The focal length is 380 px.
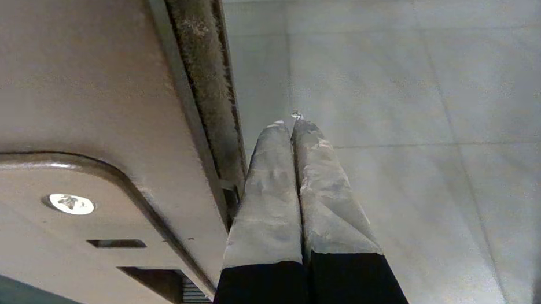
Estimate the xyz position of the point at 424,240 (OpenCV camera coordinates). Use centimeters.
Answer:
(47.8, 27.7, 118.9)

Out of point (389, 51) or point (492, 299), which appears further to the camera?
point (389, 51)

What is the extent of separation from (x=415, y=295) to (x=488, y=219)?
35.6 cm

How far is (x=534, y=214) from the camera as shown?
48.19 inches

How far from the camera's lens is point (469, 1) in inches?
65.24

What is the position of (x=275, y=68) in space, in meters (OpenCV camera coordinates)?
(0.018, -0.331, 1.497)

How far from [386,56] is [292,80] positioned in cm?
39.8

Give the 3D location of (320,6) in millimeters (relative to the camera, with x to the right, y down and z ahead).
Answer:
(216, -637, 1651)

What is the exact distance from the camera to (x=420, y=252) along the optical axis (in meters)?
1.173

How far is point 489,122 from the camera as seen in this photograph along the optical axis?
1383 millimetres

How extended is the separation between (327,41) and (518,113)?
2.492ft

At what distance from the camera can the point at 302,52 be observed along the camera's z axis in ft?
5.034

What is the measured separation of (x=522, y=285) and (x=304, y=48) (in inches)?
43.19

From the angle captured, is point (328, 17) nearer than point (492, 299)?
No

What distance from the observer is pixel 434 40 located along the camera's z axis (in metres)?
1.561

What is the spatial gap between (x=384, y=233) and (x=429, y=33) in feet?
2.915

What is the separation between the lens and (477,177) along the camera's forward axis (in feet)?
4.223

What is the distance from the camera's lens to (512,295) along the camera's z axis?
1.112 m

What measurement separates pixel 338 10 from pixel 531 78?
79.9cm

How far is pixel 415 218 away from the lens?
1223mm
